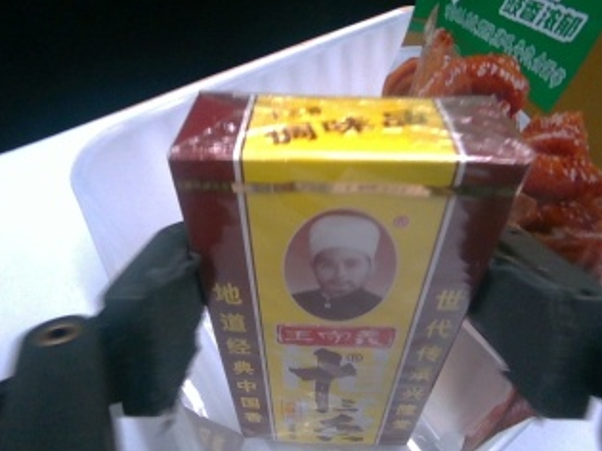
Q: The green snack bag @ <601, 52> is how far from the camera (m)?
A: About 0.096 m.
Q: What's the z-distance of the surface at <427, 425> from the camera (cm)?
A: About 15.8 cm.
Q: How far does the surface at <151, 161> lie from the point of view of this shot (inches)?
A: About 6.3 in.
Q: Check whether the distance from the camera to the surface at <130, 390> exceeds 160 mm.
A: No.
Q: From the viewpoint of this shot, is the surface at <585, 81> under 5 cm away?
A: No.
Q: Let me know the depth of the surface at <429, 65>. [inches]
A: About 6.3 in.
